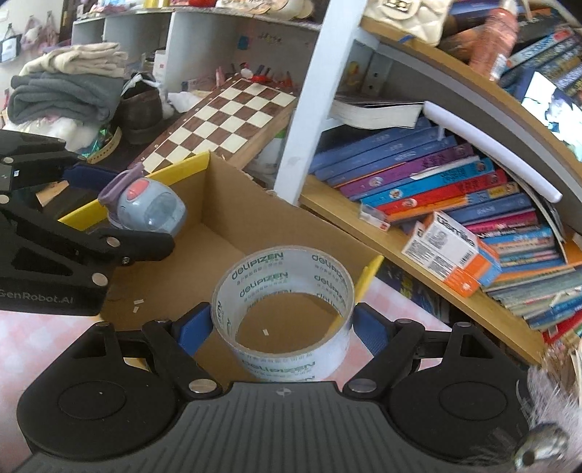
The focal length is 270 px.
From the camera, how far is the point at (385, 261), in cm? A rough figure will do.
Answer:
The camera is 50 cm from the point at (385, 261).
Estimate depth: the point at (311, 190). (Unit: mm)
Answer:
About 451 mm.
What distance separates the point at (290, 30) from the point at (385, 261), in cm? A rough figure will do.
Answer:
They're about 60 cm apart.
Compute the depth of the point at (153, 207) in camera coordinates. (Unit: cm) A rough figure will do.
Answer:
Estimated at 14 cm.
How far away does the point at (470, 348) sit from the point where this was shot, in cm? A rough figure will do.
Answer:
I'd estimate 7 cm.
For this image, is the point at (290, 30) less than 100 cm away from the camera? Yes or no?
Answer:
Yes.
